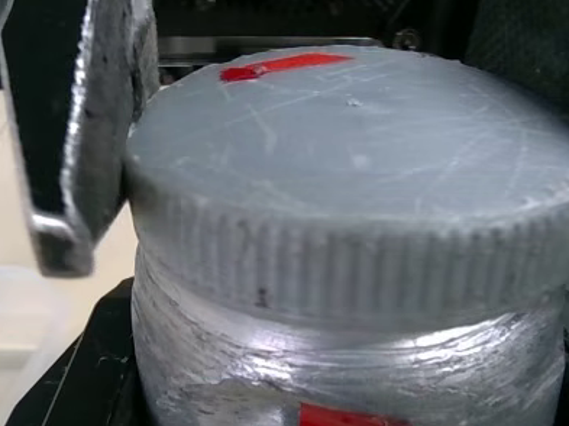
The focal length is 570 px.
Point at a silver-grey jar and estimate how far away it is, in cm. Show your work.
Pixel: (310, 425)
Endpoints: (133, 315), (558, 315)
Size in the image = 558 − 133 = 425 px
Physical size ≈ 4.6 cm
Distance from the camera = focal length × physical size ÷ size in the image = 570 × 4.6 ÷ 425 = 6.2 cm
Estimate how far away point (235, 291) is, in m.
0.054
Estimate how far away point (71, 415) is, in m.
0.061
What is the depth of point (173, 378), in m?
0.061
